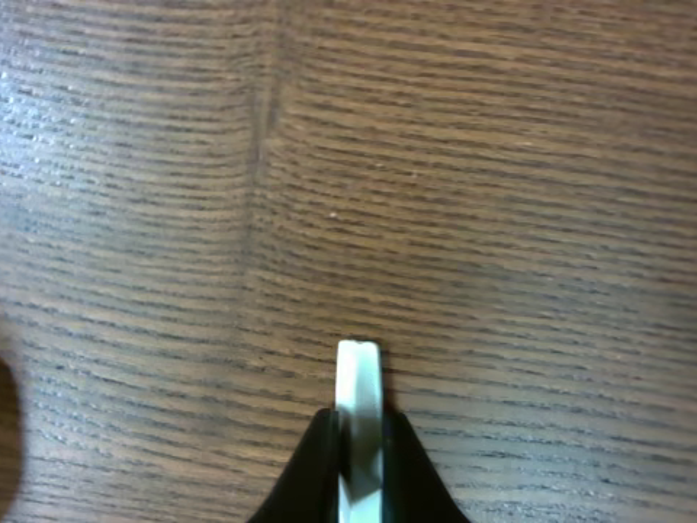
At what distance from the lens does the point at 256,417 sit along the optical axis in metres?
0.10

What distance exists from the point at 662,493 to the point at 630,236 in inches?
2.26

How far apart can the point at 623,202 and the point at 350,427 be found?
69 mm

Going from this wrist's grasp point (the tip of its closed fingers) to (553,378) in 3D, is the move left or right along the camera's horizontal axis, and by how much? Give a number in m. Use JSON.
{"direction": "right", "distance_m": 0.040}

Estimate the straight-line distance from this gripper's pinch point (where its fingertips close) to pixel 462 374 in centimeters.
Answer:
2.4

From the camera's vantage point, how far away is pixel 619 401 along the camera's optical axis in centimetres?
9.6

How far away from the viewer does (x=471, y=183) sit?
89mm

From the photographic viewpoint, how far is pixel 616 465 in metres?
0.10

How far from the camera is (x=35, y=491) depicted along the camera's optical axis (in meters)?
0.10

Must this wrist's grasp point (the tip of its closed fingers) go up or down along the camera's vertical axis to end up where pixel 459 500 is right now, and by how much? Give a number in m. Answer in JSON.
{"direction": "down", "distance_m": 0.017}

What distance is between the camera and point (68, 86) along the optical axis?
0.287 feet

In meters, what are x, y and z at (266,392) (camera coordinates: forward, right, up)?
(0.097, -0.017, -0.027)

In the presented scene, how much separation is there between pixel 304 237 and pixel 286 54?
0.03m

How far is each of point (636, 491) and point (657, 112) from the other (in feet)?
0.26

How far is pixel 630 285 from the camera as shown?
91mm

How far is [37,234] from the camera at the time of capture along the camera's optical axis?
9.3cm

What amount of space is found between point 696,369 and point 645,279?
23mm

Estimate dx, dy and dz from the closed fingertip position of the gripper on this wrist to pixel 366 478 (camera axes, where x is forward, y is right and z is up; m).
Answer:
(0.000, 0.002, -0.009)

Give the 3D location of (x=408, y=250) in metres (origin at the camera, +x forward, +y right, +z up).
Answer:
(0.091, 0.012, 0.002)

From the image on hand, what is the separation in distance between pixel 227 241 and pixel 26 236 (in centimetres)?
3.9

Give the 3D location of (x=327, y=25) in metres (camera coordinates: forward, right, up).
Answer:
(0.084, -0.004, 0.042)

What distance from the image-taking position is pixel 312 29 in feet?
0.28
